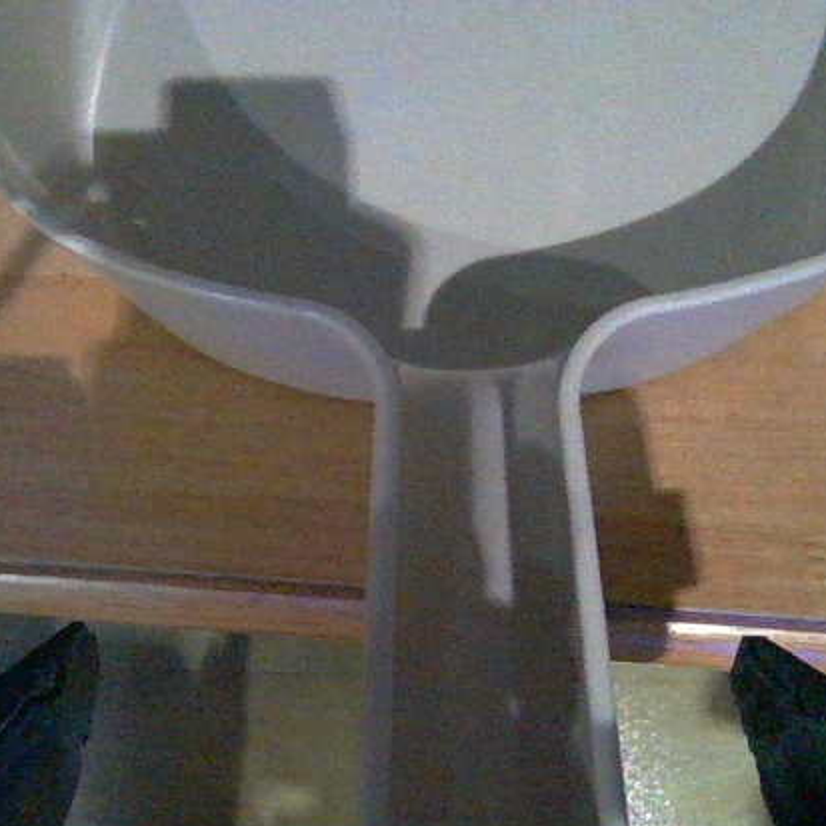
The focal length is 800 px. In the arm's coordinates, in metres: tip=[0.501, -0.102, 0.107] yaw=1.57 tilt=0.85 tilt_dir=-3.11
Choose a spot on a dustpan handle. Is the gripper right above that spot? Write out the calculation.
Dustpan handle: at (485, 599)
Where the gripper would land: (412, 658)
Gap right in the picture ≈ 0.011 m
Gap up in the picture ≈ 0.010 m
Picture right, in the arm's axes = (cos(yaw), sin(yaw)) = (cos(1.57), sin(1.57)) = (0.001, 1.000)
Picture up, in the arm's axes = (-sin(yaw), cos(yaw)) = (-1.000, 0.001)
Move = gap right · picture right + gap up · picture up = 0.011 · (0.001, 1.000) + 0.010 · (-1.000, 0.001) = (-0.010, 0.011) m
Goal = tip + move = (0.501, -0.102) + (-0.010, 0.011) = (0.491, -0.091) m
Distance to move = √((-0.010)² + 0.011²) = 0.015 m
Lined up (within 0.02 m)? 0.015 < 0.02, so yes
